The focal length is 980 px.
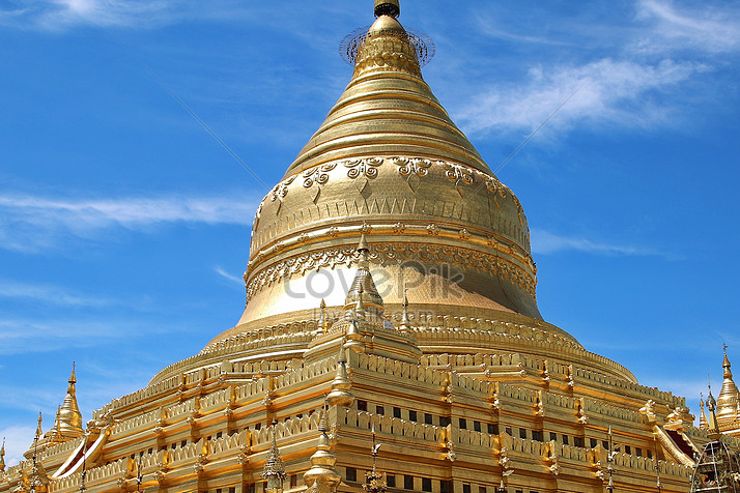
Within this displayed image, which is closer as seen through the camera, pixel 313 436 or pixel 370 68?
pixel 313 436

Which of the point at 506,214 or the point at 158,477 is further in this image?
the point at 506,214

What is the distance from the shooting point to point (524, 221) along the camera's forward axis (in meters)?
49.4

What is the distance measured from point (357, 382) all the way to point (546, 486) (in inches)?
294

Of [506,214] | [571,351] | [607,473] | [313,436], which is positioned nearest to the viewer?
[313,436]

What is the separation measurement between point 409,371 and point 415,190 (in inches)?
579

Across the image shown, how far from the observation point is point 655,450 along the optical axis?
3695 cm

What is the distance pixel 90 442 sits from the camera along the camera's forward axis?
38920mm

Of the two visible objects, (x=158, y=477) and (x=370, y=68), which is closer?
(x=158, y=477)

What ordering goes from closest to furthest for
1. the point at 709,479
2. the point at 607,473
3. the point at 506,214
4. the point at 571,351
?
the point at 709,479
the point at 607,473
the point at 571,351
the point at 506,214

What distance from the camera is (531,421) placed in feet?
111

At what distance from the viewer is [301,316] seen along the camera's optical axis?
39.2 meters

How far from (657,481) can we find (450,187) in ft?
55.3

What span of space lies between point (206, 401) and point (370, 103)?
837 inches

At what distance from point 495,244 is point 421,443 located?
17368mm

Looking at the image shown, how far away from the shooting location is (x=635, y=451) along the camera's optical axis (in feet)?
120

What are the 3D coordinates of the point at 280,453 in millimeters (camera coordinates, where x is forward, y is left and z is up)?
(28173, 2593, -5979)

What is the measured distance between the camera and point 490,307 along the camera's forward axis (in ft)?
138

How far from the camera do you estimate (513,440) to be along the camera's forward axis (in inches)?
1236

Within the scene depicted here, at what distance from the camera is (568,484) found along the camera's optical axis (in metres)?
31.9

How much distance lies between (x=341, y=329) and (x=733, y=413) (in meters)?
21.6

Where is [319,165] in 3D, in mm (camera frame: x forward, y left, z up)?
(46341, 2356, 3810)

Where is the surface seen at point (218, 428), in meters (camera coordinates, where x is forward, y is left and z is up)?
(32.76, 5.10, -6.11)
